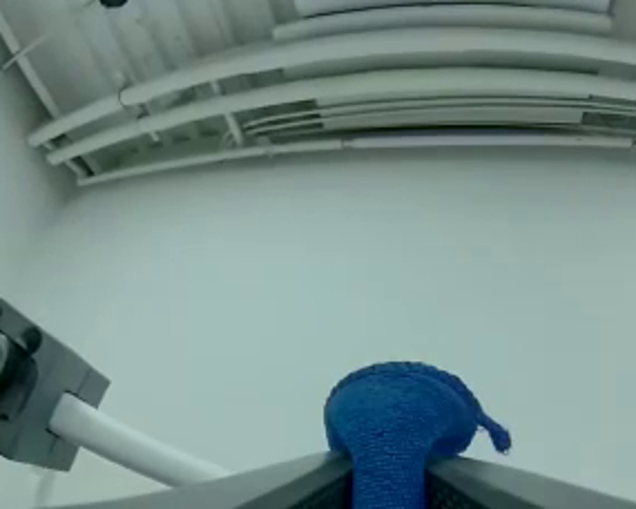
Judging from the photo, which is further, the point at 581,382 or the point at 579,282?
the point at 579,282

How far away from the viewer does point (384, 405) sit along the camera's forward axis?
0.097 m

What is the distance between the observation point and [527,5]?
40.56 inches

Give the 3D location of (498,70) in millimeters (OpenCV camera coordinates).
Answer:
(697, -778, 1168)

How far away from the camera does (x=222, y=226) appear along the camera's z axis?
1.554 meters

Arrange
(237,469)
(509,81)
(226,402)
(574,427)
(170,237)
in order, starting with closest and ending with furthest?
(574,427), (237,469), (226,402), (509,81), (170,237)

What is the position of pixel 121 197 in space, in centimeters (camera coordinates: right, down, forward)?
(-123.8, -36.6, 206.6)

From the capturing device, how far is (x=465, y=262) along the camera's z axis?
1073 millimetres

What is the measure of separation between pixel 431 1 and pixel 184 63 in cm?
137.7

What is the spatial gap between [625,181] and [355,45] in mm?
1311

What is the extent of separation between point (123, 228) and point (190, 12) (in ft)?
3.881

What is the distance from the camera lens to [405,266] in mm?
1132

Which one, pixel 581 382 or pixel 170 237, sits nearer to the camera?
pixel 581 382

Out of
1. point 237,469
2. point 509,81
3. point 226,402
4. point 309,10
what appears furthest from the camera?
point 309,10

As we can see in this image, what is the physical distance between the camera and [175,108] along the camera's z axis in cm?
171.4

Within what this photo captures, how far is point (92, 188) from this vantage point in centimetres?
232.0

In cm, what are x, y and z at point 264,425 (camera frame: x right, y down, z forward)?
(-17.0, 48.4, 91.1)

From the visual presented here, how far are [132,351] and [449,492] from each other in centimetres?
141.8

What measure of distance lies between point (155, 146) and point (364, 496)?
2727mm

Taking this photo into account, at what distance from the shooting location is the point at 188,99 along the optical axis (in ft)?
5.897

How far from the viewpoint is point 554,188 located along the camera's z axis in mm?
1182

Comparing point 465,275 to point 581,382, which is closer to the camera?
point 581,382

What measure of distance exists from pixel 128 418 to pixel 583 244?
1.731m
